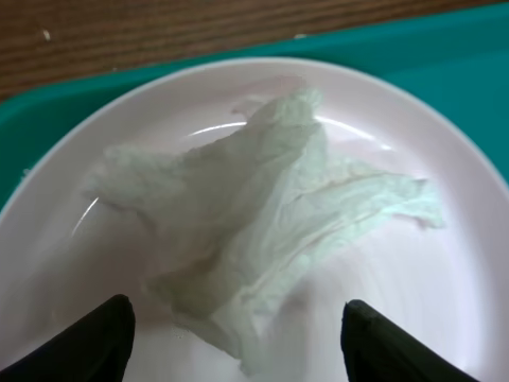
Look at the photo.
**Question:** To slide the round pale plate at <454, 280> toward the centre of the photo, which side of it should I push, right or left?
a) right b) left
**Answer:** a) right

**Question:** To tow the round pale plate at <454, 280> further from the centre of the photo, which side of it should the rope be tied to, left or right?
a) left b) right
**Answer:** b) right

